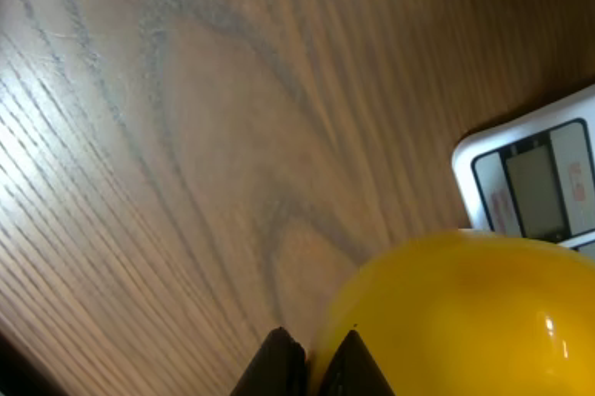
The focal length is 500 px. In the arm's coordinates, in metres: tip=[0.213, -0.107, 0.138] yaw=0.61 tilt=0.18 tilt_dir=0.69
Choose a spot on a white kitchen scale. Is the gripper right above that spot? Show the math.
White kitchen scale: pixel (578, 177)
Going straight down, the gripper lands at: (254, 118)
Offset right in the image ≈ 0.153 m
Offset up in the image ≈ -0.029 m
Image right, in the arm's axes = (cos(yaw), sin(yaw)) = (cos(0.61), sin(0.61)) = (0.820, 0.573)
Image up, in the arm's axes = (-sin(yaw), cos(yaw)) = (-0.573, 0.820)
Move = offset right × image right + offset up × image up = 0.153 × (0.820, 0.573) + (-0.029) × (-0.573, 0.820) = (0.142, 0.064) m
Target = tip + move = (0.213, -0.107) + (0.142, 0.064) = (0.355, -0.043) m
Distance to move = √(0.142² + 0.064²) = 0.156 m
Lined up (within 0.02 m)? 0.156 ≥ 0.02, so no
